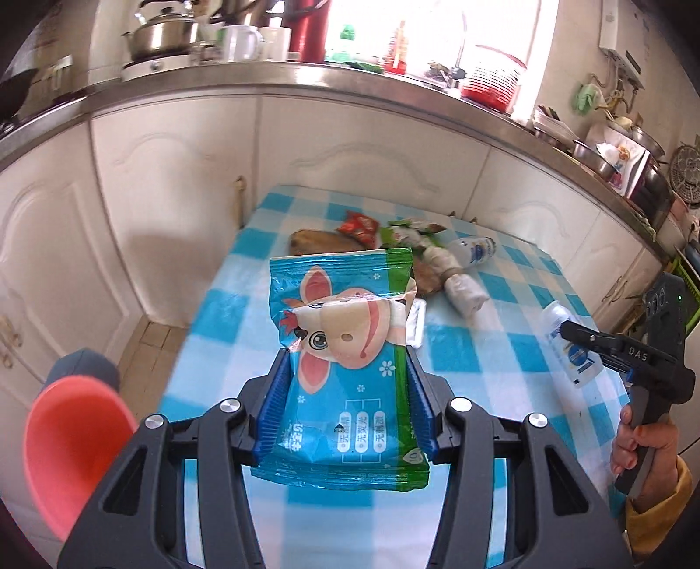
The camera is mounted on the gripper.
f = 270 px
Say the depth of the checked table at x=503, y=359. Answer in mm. 241
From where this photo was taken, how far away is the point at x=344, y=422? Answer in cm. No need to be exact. 10
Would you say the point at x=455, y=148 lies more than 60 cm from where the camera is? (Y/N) N
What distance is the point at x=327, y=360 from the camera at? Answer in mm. 114
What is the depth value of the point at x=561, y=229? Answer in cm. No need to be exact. 49
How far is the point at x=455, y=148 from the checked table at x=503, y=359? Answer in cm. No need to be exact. 35
